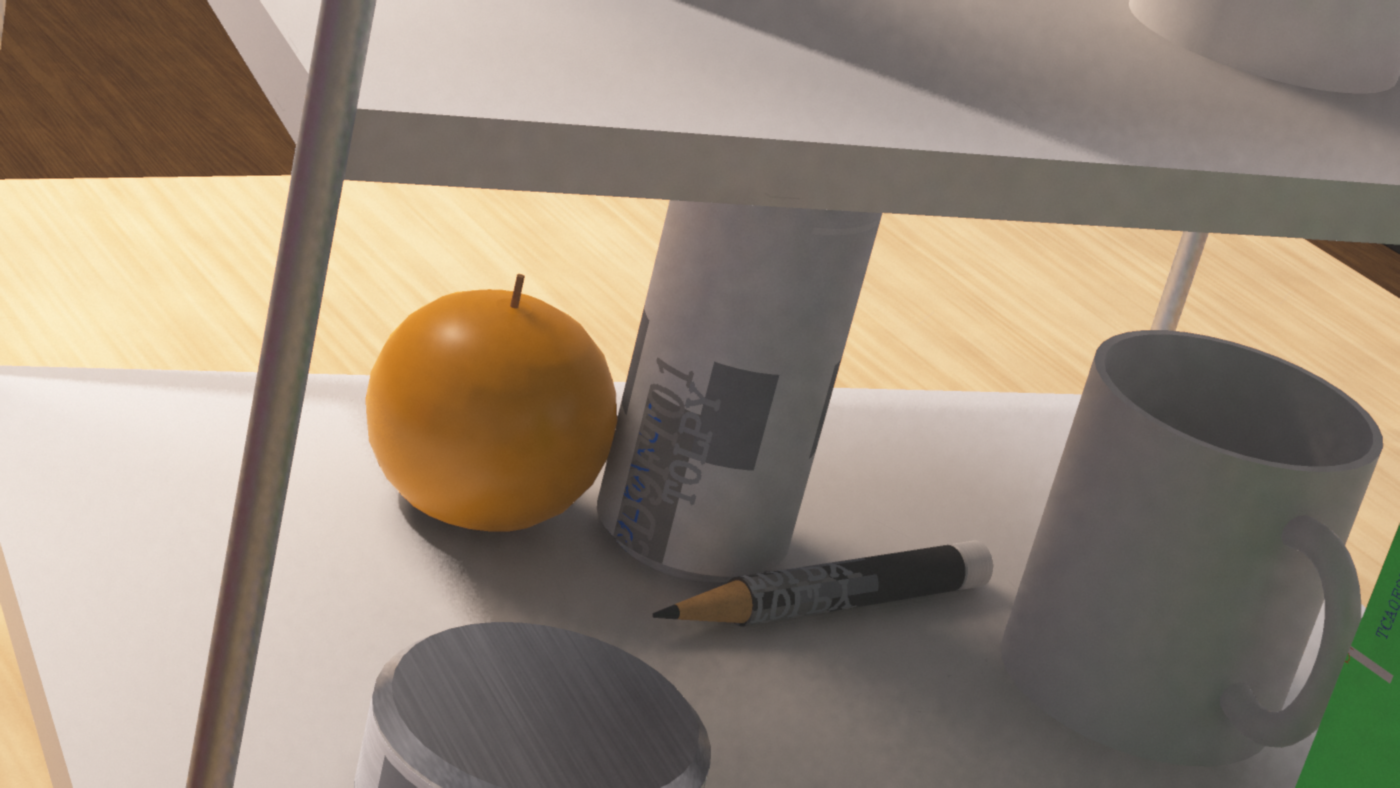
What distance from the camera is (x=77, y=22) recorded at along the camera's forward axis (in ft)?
12.128

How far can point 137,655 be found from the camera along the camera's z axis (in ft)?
2.219

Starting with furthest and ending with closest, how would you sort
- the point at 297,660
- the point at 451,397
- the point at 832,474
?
the point at 832,474 > the point at 451,397 > the point at 297,660

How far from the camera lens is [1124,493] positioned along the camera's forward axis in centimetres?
72.4

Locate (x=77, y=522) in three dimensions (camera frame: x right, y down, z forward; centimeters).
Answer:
(-17.6, 3.6, 72.9)

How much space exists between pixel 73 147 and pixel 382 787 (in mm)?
2801

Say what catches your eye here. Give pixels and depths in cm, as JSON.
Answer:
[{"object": "jar", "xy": [731, 384], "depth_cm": 74.4}, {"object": "marker", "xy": [839, 585], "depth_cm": 77.3}]

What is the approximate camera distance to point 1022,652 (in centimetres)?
76.5

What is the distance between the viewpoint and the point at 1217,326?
3.642ft

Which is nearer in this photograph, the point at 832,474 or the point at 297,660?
the point at 297,660

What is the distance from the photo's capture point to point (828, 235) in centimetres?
72.7

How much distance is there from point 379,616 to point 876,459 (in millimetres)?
225

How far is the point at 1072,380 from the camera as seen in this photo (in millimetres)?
1020

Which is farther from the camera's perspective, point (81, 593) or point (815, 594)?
point (815, 594)

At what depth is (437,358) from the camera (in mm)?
741

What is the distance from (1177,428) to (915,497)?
0.349 feet

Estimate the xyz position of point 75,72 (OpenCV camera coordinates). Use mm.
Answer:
(-853, -439, 3523)

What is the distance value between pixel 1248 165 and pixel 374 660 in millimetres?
286
